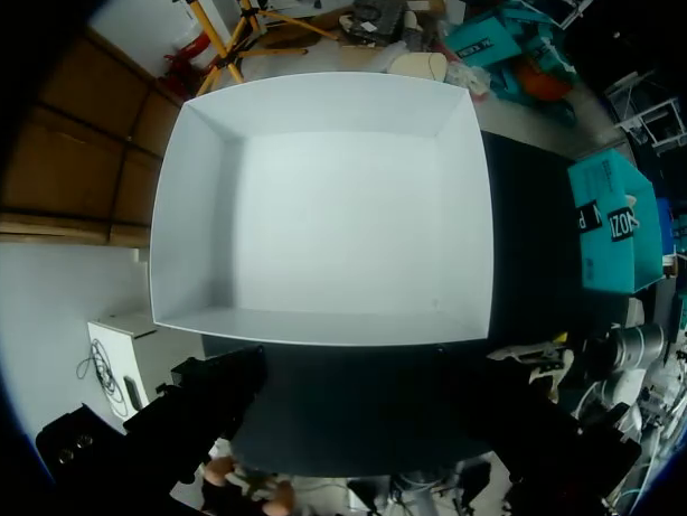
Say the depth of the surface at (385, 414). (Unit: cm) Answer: 33.6
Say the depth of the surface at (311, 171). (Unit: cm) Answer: 34.8
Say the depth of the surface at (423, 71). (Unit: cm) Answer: 93.7
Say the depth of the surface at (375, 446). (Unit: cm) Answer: 33.3
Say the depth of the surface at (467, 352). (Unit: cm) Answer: 33.5
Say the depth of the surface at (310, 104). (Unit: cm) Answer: 27.7
